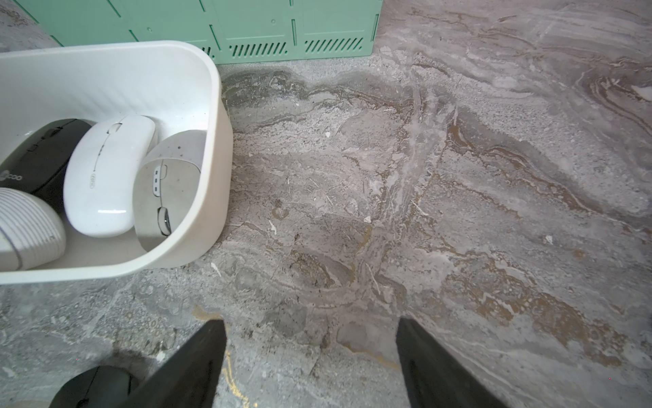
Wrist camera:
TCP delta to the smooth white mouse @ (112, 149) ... 17.6 cm to the left, 3.8 cm up and 12.7 cm forward
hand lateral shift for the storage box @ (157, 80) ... 14.6 cm to the left
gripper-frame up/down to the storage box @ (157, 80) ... 8.7 cm up
